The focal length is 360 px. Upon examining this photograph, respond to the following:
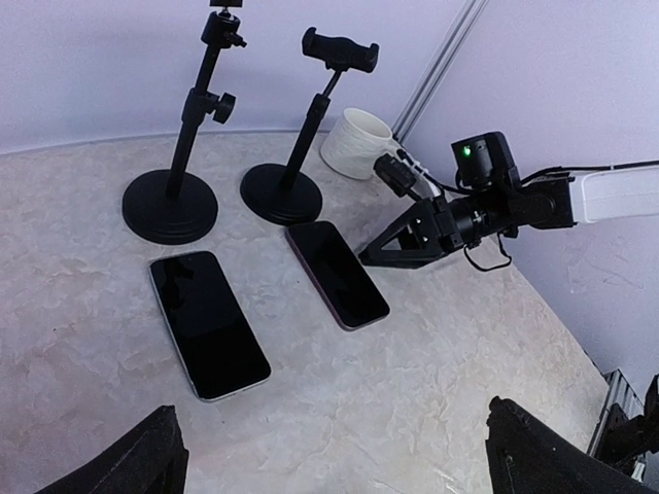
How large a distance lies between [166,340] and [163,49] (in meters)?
0.368

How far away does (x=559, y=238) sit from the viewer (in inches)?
24.42

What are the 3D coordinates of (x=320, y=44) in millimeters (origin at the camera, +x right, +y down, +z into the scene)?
(-10, -205, 330)

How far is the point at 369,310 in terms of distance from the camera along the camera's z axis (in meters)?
0.398

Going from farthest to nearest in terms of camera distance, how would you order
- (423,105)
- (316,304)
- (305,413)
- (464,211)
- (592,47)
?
(423,105)
(592,47)
(464,211)
(316,304)
(305,413)

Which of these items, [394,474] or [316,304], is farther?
[316,304]

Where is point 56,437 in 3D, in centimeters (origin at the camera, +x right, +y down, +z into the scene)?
(-20.2, 14.0, 18.8)

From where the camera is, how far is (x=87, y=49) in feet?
1.084

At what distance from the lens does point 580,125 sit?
0.541 metres

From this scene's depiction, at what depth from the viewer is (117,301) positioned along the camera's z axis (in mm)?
289

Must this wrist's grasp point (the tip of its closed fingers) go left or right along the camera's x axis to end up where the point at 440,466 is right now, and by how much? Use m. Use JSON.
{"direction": "right", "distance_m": 0.106}

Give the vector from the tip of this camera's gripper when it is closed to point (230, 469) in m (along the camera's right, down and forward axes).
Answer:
(-0.078, 0.119, 0.140)

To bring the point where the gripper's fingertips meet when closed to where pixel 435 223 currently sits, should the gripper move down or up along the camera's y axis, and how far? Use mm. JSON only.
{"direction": "up", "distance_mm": 76}

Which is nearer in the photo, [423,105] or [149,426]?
[149,426]

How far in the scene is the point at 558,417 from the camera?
0.402 metres

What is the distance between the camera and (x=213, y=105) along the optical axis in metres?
0.299

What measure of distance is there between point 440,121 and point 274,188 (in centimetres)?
49.6

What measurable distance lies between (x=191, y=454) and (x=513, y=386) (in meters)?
0.390

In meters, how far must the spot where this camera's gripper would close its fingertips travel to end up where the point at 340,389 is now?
0.243

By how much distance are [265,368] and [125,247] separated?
0.187 metres

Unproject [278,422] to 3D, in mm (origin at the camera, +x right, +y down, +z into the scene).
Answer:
(-43, 146, 278)

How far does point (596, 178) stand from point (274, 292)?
375 mm

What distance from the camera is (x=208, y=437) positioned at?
0.805ft

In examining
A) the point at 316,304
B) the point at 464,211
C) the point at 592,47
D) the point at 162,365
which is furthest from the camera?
the point at 592,47

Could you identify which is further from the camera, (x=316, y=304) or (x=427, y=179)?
(x=427, y=179)

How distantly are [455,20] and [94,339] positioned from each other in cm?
83.0

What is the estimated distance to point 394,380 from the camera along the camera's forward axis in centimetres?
35.4
